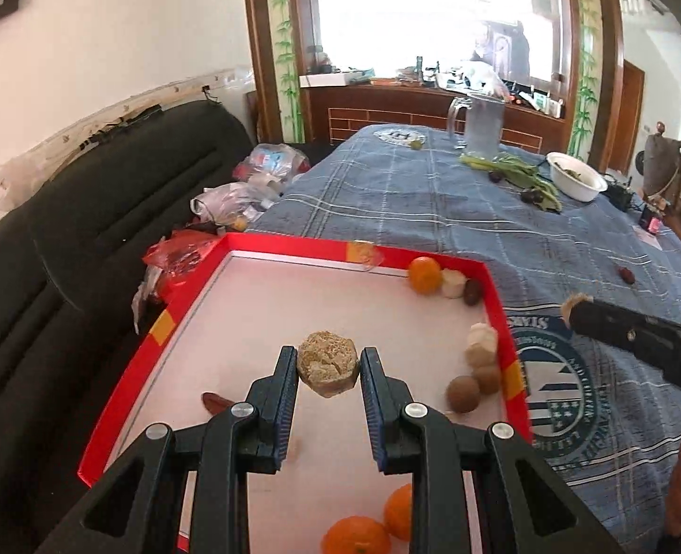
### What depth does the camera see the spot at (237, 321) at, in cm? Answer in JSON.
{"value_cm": 22.4}

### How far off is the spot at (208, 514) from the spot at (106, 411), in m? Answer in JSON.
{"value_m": 0.154}

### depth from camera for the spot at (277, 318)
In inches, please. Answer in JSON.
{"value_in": 9.0}

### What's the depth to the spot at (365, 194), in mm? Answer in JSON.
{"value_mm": 403}

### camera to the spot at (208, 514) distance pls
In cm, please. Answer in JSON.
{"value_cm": 3.9}

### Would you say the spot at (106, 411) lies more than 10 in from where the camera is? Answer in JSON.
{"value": false}

